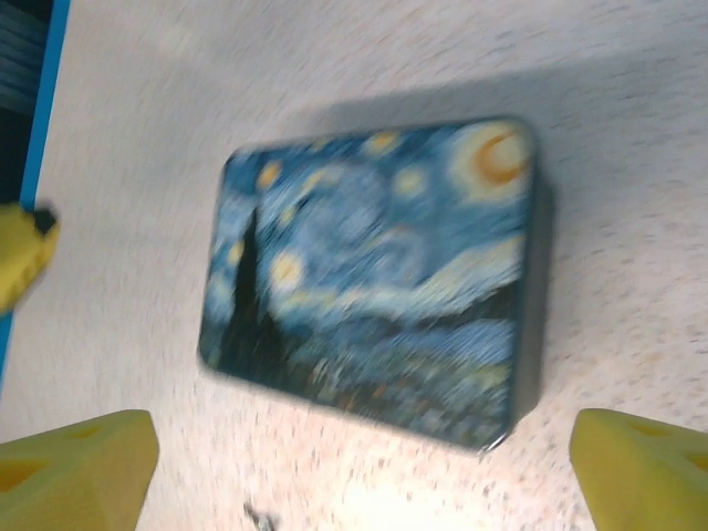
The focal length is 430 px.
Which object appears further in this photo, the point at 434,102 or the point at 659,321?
the point at 434,102

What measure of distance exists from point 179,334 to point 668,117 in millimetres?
369

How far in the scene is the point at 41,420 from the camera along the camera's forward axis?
1.608 ft

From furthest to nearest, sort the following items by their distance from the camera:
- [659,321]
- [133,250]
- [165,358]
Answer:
[133,250], [165,358], [659,321]

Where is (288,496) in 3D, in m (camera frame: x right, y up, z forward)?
(-0.046, -0.153, 0.292)

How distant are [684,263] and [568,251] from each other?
4.8cm

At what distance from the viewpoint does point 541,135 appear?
23.1 centimetres

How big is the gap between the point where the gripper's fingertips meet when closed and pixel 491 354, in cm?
8.2

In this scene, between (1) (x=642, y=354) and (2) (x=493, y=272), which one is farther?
(1) (x=642, y=354)

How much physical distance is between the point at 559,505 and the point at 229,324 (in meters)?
0.19

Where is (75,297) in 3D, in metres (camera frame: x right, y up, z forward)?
(-0.315, -0.030, 0.482)

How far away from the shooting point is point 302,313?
209mm

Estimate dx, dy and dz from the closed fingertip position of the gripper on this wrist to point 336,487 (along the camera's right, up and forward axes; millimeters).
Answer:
(-13, -103, 179)

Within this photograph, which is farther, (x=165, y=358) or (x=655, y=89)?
(x=165, y=358)

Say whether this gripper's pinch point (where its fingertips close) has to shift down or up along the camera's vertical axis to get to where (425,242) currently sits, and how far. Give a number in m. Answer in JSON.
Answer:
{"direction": "up", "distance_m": 0.046}

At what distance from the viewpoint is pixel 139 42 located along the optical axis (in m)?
0.47

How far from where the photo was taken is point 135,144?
0.45m

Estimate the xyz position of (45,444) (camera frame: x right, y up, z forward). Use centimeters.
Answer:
(-5.4, -3.0, 7.5)

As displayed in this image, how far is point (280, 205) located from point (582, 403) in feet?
0.58

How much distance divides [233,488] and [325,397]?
17.8 centimetres

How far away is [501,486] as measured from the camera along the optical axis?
0.724ft

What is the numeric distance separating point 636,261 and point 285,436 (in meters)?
0.24

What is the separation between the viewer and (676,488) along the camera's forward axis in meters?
0.06

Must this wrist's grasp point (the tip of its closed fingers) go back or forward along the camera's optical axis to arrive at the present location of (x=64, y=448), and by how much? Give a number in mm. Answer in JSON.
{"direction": "back", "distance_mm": 20}

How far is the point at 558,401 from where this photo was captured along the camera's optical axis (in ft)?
0.70

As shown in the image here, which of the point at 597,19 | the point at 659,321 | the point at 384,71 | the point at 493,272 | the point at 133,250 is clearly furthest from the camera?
the point at 133,250

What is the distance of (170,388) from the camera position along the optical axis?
0.37 m
